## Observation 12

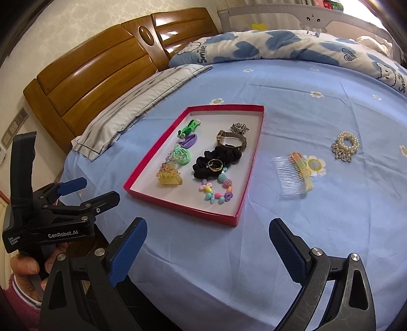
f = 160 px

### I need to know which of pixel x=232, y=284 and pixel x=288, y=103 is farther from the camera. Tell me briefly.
Looks like pixel x=288, y=103.

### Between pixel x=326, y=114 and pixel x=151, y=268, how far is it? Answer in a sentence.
I'd say 478 millimeters.

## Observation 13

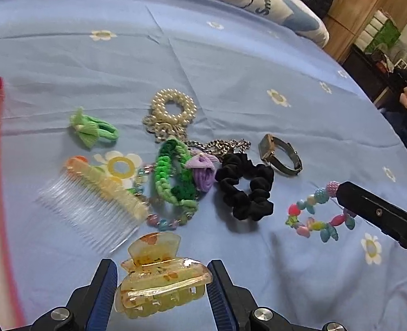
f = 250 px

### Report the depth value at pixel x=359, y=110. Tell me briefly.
About 674 millimeters.

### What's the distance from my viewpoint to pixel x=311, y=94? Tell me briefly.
Somewhere near 548 millimeters.

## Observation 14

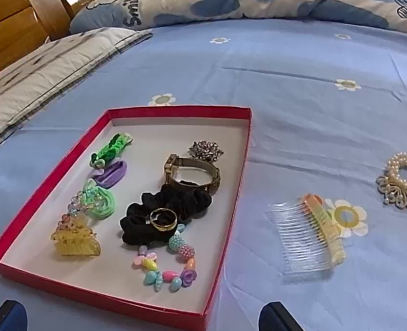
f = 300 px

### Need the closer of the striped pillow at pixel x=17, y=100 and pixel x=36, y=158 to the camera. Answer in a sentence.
Pixel x=36, y=158 is closer.

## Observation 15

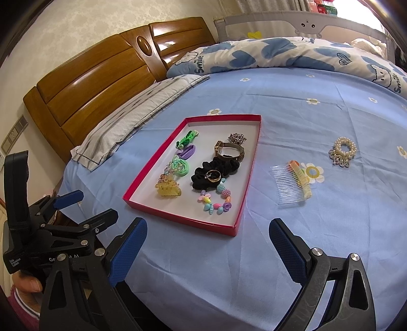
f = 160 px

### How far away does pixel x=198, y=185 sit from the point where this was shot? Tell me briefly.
Around 257 millimeters.

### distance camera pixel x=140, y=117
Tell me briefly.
About 561 millimeters from the camera.

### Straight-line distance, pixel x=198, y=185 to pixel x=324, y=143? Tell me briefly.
Close to 270 millimeters.

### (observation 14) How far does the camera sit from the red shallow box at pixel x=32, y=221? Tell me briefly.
Approximately 278 millimeters.

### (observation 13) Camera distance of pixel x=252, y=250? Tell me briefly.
211 millimeters, roughly.

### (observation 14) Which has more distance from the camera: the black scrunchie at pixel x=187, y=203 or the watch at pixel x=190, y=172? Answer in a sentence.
I think the watch.

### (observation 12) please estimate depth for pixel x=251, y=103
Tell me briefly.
Maybe 390 millimeters.

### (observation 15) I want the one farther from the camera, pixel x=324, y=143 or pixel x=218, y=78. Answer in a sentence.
Pixel x=218, y=78 sits farther back.

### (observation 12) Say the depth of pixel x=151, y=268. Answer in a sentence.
It's roughly 183 millimeters from the lens.

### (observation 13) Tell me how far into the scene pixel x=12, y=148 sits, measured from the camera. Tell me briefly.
187 millimeters.

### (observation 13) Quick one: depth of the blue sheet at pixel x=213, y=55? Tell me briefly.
459 millimeters or so.

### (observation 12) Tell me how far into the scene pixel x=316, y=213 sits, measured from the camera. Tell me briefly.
About 170 millimeters.

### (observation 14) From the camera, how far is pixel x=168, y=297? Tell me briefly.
Around 208 millimeters.

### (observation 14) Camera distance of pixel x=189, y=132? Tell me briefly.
393 millimeters.

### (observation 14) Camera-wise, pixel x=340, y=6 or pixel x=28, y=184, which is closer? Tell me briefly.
Pixel x=28, y=184, I think.

